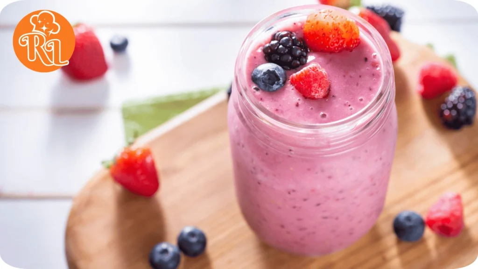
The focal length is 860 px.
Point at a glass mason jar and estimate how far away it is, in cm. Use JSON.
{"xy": [312, 159], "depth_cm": 38.3}
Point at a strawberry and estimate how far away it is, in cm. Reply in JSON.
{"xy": [86, 55], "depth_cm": 52.5}
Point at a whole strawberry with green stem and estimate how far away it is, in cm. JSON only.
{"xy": [135, 170], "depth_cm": 46.0}
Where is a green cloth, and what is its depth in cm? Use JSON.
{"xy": [158, 110], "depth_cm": 52.3}
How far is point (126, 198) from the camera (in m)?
0.469
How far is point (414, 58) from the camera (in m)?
0.504
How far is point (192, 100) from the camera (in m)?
0.527
